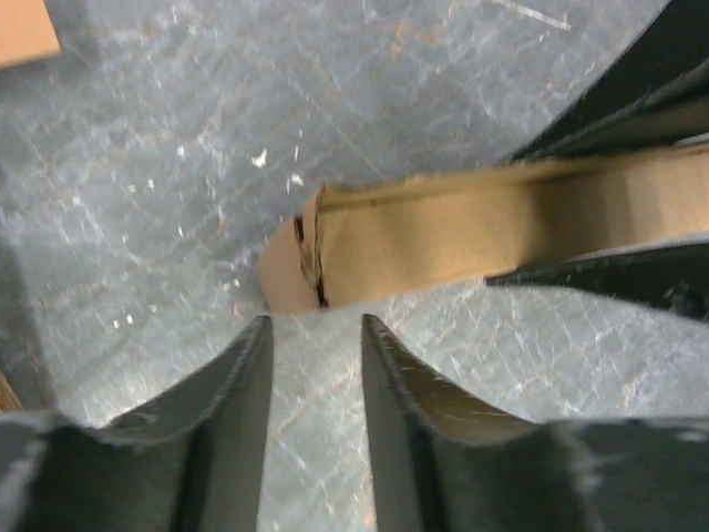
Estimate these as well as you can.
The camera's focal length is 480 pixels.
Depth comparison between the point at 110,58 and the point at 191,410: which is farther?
The point at 110,58

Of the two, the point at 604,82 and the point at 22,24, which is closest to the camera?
The point at 604,82

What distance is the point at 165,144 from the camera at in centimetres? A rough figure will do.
27 centimetres

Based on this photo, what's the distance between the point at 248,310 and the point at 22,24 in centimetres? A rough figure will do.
18 centimetres

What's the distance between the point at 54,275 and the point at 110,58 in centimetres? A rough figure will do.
13 centimetres

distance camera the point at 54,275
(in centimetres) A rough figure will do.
25 centimetres

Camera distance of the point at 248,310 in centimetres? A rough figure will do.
27 centimetres

